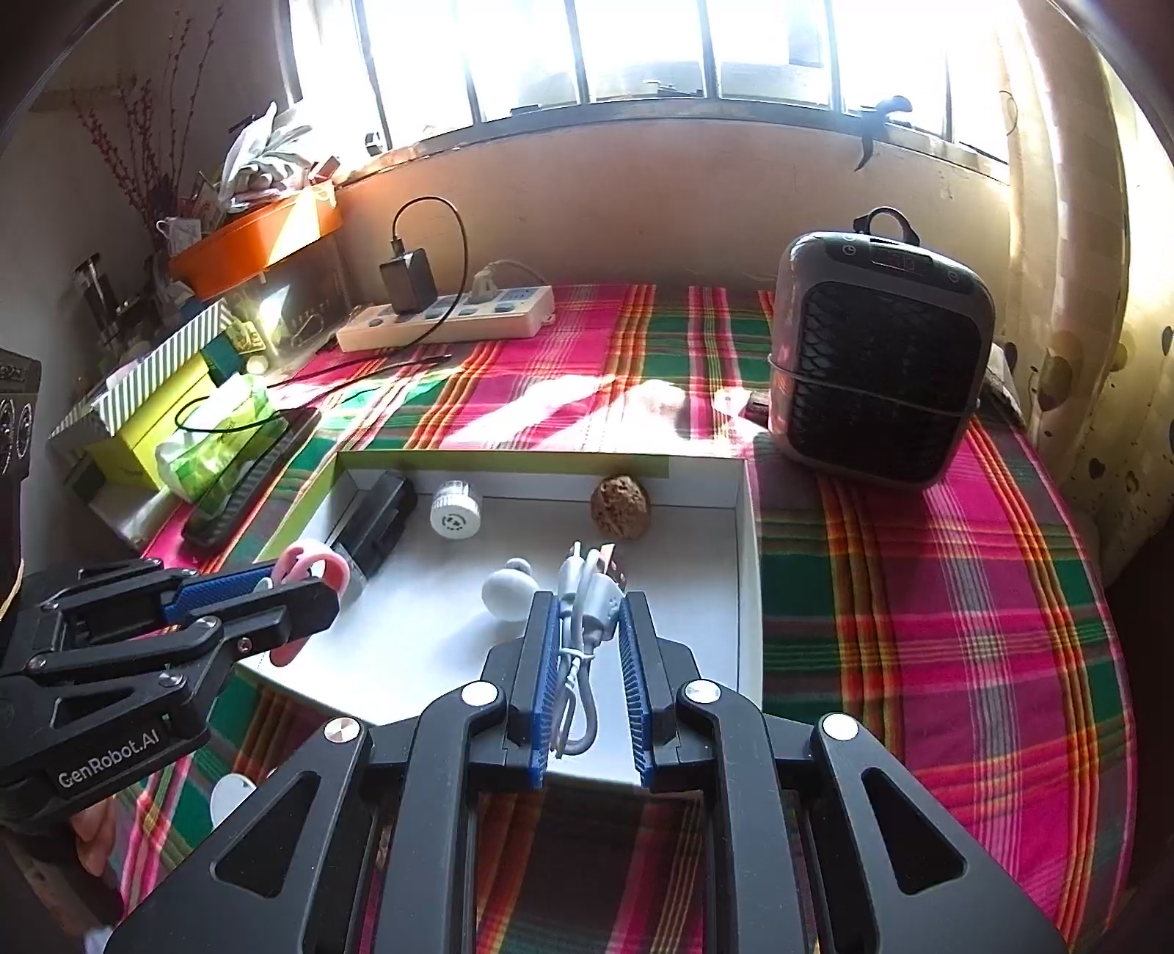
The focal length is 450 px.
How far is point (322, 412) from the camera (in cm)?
36.7
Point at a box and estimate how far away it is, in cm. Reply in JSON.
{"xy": [417, 634], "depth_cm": 19.7}
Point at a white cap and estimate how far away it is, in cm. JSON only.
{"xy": [454, 514], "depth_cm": 22.1}
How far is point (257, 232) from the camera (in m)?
0.360
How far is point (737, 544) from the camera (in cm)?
20.6
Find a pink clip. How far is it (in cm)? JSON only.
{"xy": [299, 558], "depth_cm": 12.9}
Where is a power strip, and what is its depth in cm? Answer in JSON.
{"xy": [515, 312], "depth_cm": 38.8}
